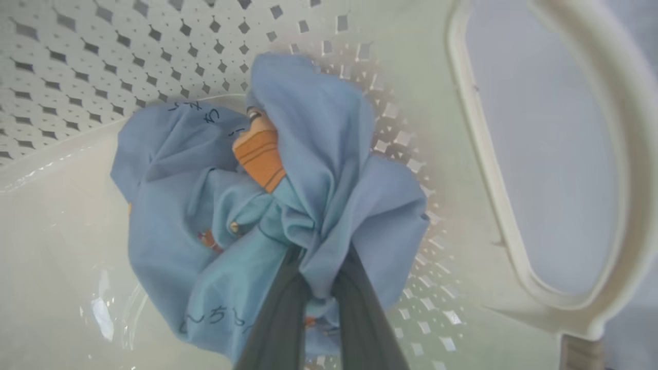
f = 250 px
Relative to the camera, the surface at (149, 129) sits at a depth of 13 cm.
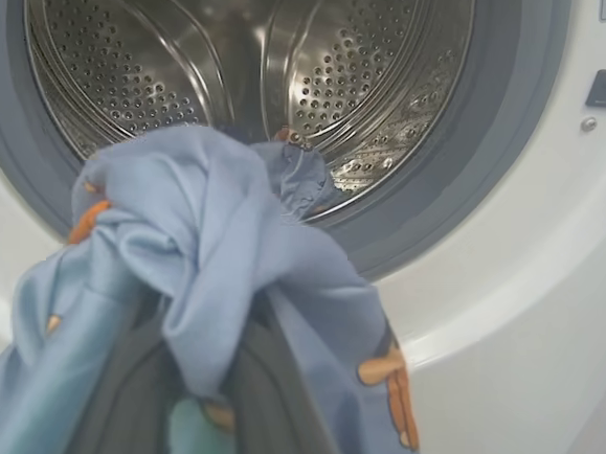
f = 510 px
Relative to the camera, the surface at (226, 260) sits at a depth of 9 cm.
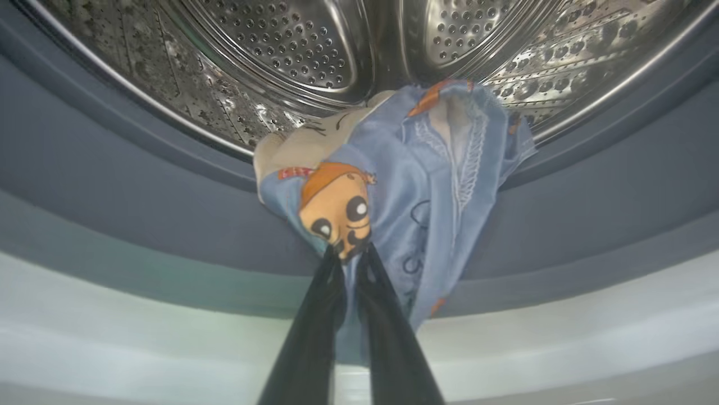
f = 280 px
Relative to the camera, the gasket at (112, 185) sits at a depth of 9 cm.
